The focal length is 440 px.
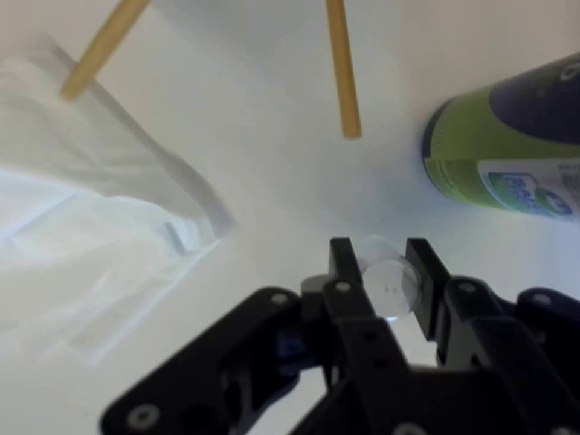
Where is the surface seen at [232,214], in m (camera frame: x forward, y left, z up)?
(0.217, 0.028, 0.001)

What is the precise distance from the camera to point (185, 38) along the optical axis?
0.205 meters

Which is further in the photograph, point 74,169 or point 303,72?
point 303,72

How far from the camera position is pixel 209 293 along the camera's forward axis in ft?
0.728

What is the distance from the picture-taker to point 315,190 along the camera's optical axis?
220 mm

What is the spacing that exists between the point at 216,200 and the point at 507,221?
0.494 ft

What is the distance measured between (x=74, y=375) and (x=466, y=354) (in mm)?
195

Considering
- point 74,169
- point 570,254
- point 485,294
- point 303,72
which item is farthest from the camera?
point 570,254

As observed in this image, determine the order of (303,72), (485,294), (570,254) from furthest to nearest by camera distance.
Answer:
(570,254) → (303,72) → (485,294)

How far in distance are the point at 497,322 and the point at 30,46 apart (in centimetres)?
21.5

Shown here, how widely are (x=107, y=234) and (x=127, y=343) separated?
0.191 feet

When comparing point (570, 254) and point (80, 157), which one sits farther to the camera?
point (570, 254)

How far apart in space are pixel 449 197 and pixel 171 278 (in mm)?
144

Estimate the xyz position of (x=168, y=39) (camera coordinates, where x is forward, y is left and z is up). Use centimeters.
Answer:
(20.4, 5.6, 8.1)

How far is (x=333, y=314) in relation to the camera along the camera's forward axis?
11.2 cm

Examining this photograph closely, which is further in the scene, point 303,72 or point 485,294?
point 303,72

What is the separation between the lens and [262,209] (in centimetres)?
21.9

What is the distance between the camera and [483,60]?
0.717 feet

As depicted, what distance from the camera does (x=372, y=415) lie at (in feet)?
0.239

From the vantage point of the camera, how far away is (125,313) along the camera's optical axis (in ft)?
0.711

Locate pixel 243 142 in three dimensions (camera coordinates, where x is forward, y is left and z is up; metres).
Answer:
(0.214, 0.022, 0.036)

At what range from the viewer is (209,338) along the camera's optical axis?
0.104 meters

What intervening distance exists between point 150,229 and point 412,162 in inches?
5.17
